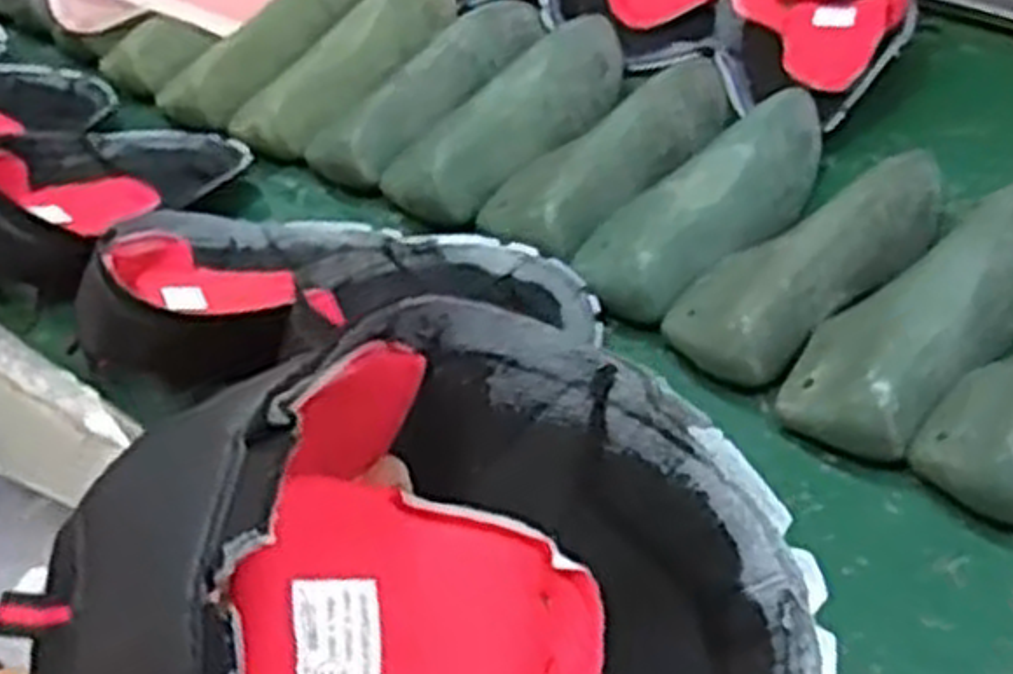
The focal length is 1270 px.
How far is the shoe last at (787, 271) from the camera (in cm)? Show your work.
Edges: (693, 365), (935, 159)
Actual size ≈ 22.2 cm
Apparent size = √((935 - 693)² + (365 - 159)²) = 318 px
Distance from the camera = focal length · actual size / apparent size = 1270 · 22.2 / 318 = 88.7 cm
